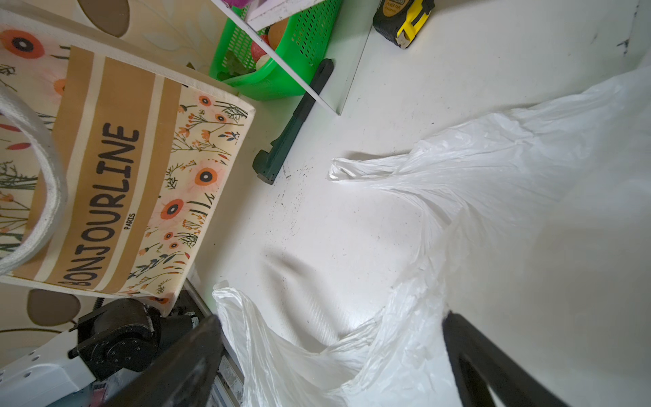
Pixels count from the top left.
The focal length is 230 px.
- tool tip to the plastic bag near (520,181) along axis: 11.5cm
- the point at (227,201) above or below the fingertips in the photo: above
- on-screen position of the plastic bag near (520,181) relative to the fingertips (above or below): above
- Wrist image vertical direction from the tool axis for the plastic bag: up
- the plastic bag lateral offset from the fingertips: 16.1cm to the right
